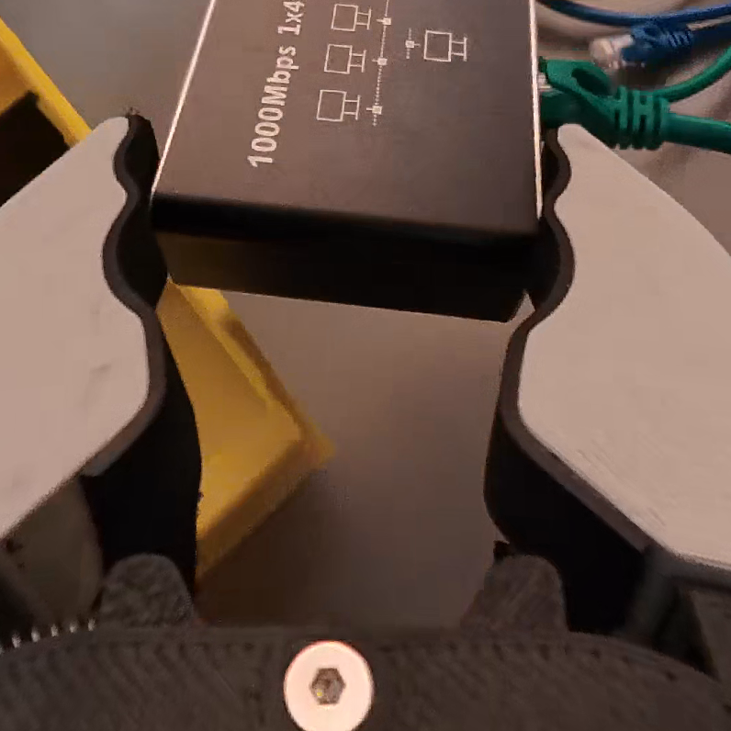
Estimate how far from the lens the point at [211, 64] is.
Answer:
11.6 cm
Note to self: check how much farther the point at [463, 531] is from the camera than the black switch at [357, 57].
Answer:
13.0 cm
Which one's further back, the point at [15, 691] or the point at [582, 179]?
Answer:
the point at [582, 179]
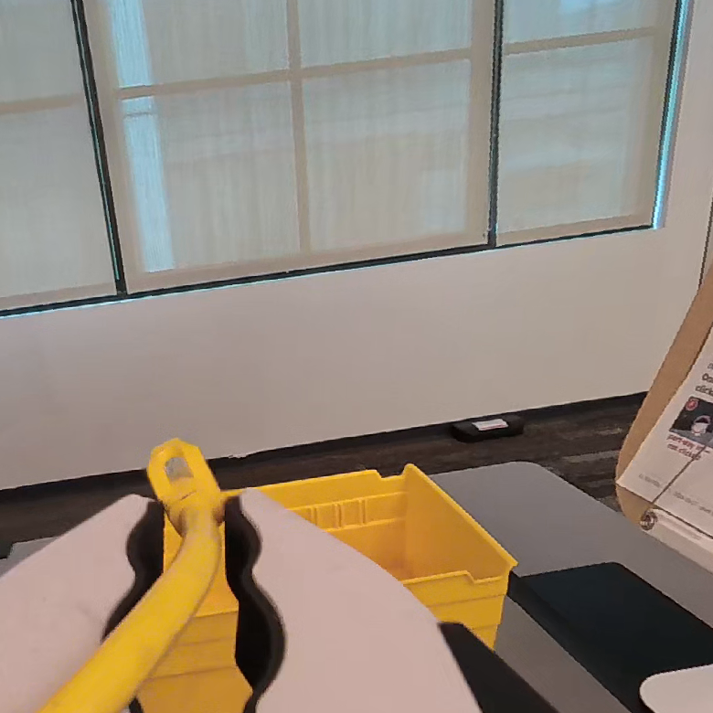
Estimate how far from the lens the point at [278, 511] is.
Answer:
11.7 cm
Which one's further back, the yellow bin at [399, 539] or the point at [115, 509]?
Answer:
the yellow bin at [399, 539]
